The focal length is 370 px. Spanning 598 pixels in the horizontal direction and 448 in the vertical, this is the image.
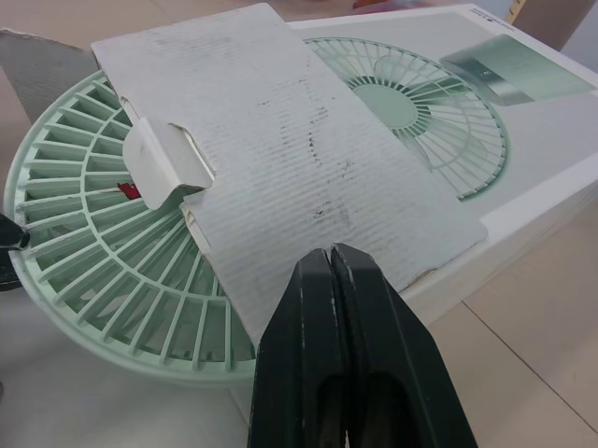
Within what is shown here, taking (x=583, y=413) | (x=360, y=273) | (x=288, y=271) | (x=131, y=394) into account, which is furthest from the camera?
(x=583, y=413)

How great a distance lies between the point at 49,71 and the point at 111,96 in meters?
0.060

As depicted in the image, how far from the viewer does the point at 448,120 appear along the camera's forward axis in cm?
15.5

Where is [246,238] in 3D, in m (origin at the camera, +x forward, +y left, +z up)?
(0.105, 0.016, -0.004)

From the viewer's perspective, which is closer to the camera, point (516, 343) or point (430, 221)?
point (430, 221)

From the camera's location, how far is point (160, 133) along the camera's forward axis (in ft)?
0.373

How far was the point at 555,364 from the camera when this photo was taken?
19.0 centimetres

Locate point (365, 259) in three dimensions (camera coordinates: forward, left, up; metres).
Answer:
(0.082, -0.014, -0.008)

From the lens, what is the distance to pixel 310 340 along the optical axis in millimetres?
61

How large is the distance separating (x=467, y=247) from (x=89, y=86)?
0.509 feet

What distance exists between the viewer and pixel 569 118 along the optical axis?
6.88 inches

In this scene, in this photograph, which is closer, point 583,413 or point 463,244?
point 463,244

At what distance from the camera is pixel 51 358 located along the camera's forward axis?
14.9cm

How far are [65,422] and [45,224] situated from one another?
7.9 centimetres

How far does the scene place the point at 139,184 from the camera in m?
0.114

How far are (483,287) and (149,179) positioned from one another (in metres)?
0.190

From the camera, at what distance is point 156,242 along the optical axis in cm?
12.0

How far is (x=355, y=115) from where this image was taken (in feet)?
0.447

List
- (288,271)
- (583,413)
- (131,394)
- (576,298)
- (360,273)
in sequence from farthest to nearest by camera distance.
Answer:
(576,298)
(583,413)
(131,394)
(288,271)
(360,273)

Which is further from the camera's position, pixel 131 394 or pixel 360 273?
pixel 131 394

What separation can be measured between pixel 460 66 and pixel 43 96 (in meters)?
0.223

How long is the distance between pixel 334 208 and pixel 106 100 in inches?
4.15

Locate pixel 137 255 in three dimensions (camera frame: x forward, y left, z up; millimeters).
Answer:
(119, 53, -10)
